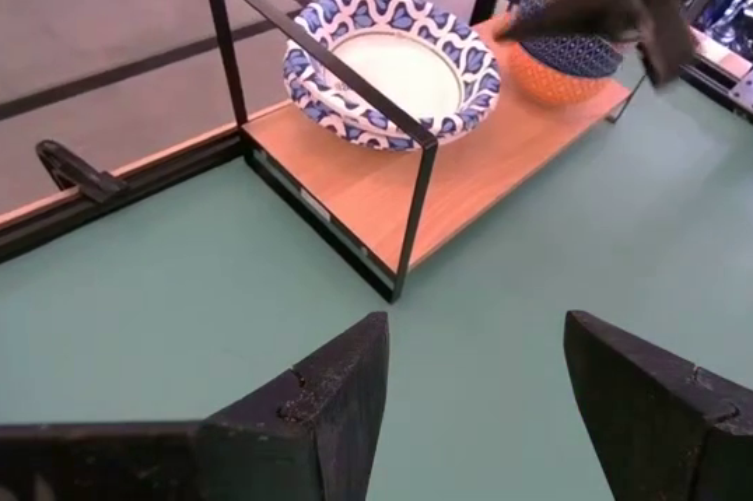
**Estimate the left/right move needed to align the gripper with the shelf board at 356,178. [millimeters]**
Probably 81 millimeters left.

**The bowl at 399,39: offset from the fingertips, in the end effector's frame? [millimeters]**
The gripper should go 47 millimeters left, 99 millimeters up and 374 millimeters forward.

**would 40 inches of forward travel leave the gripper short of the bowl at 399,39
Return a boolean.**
False

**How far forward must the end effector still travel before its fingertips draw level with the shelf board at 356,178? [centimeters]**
Around 29.3 centimeters forward.

